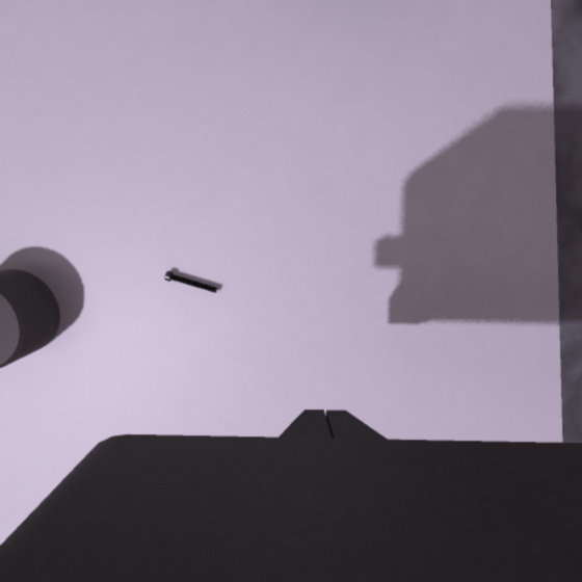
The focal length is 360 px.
Seen from the camera, the bolt at (189, 282) lies at a depth of 163 mm.
Measured from the camera, the closer of the spot at (534, 124) and the spot at (51, 359) is the spot at (534, 124).
The actual distance between the spot at (247, 128) and the spot at (147, 372) is close to 122 mm.
In camera coordinates, the spot at (147, 372) has a depth of 175 mm.
Going straight from the bolt at (189, 282) to the spot at (389, 38) covers 130 mm.
The depth of the spot at (389, 38) is 146 mm.
